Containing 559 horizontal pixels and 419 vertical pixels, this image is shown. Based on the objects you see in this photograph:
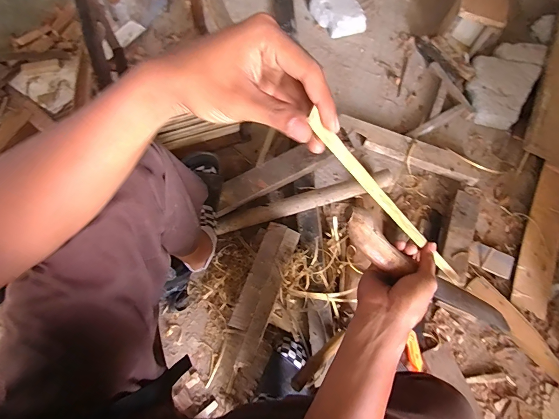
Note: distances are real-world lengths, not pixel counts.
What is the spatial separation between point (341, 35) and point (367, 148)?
0.406m

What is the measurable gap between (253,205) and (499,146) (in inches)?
28.55

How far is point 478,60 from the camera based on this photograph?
0.988 m

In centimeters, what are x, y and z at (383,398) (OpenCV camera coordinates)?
(10.7, 19.6, 34.9)

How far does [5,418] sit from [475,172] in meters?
1.034

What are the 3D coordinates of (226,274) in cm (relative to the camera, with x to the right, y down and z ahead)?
(-13.0, 15.8, 81.2)

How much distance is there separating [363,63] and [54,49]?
947mm

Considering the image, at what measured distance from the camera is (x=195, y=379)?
76.5 centimetres

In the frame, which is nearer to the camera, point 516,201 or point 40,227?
point 40,227

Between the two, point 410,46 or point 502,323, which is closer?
point 502,323

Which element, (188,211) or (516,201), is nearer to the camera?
(188,211)

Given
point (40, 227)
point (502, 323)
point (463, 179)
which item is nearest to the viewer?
point (40, 227)

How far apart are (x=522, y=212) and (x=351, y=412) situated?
833mm

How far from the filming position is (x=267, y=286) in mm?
750

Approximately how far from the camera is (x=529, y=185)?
93.1cm

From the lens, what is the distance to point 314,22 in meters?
1.087

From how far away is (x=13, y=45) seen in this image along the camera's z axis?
958mm

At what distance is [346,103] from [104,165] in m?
0.845

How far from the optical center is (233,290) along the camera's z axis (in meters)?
0.803

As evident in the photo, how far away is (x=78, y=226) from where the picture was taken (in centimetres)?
31.4

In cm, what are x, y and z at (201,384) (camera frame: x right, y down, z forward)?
(-18.0, 40.0, 76.4)

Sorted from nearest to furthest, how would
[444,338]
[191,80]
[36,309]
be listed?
1. [191,80]
2. [36,309]
3. [444,338]

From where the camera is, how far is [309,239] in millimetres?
804
